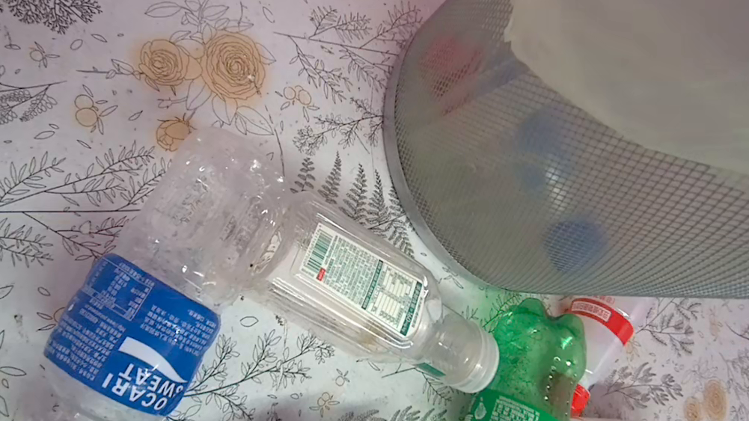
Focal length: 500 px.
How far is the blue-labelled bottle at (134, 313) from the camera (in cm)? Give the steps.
Real size ≈ 5.9 cm
Edge pixels: (83, 283), (204, 355)
Size in the image = √((204 - 83)² + (355 - 283)²) = 141 px
Distance = focal length · real size / size in the image = 500 · 5.9 / 141 = 20.9 cm
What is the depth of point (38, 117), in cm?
25.8
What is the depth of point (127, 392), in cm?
20.4
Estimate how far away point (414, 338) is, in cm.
27.8
